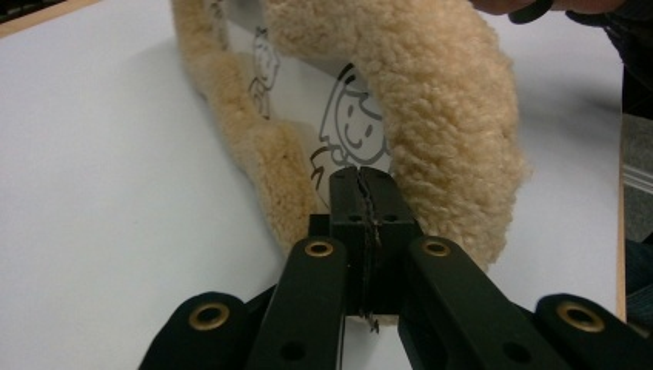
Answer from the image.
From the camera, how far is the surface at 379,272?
8.1 cm
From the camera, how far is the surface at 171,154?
21.9 cm
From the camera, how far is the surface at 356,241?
8.0 cm
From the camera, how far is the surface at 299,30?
13.6 cm
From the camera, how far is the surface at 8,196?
19.3 cm
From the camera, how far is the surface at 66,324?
14.8 cm
